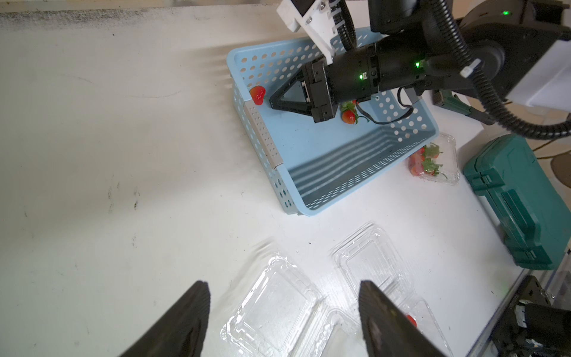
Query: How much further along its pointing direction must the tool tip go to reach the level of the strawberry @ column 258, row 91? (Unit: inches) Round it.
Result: 11in
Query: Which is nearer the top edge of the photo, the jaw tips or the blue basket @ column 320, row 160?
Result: the blue basket @ column 320, row 160
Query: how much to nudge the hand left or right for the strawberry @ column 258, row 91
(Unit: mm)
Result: left: 41mm
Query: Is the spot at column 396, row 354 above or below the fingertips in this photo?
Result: below
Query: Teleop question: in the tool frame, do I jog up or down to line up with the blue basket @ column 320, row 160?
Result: down
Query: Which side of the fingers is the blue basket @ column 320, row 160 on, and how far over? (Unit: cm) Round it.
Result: right: 6cm
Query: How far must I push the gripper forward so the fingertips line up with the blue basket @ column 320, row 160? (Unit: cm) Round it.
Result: 25cm
